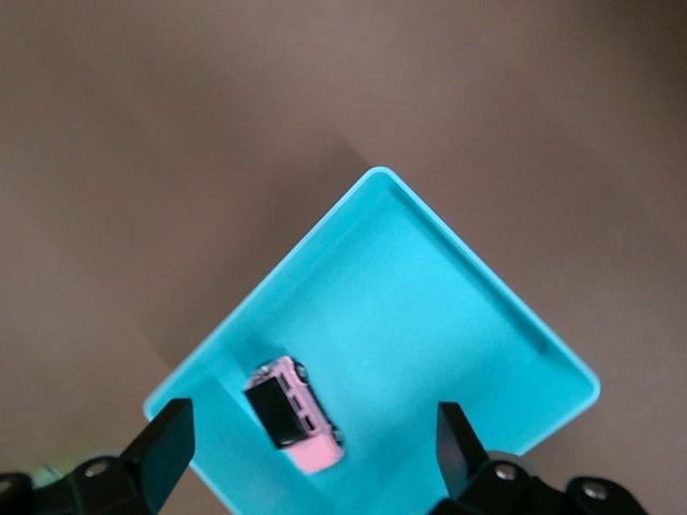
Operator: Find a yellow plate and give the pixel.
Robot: There isn't a yellow plate in this view.
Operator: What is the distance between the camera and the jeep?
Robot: About 0.405 m from the camera.
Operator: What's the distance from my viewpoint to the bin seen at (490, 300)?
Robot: The bin seen at (490, 300) sits about 0.397 m away.
